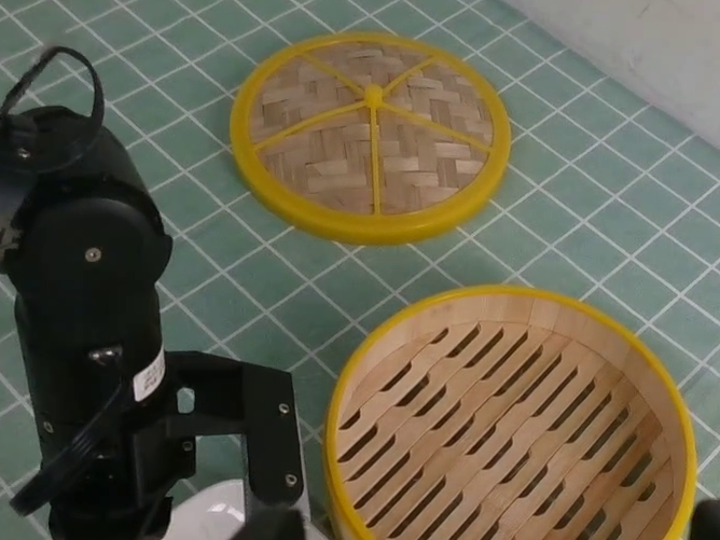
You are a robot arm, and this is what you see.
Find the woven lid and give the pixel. (372,134)
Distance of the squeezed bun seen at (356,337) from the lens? Not in this picture
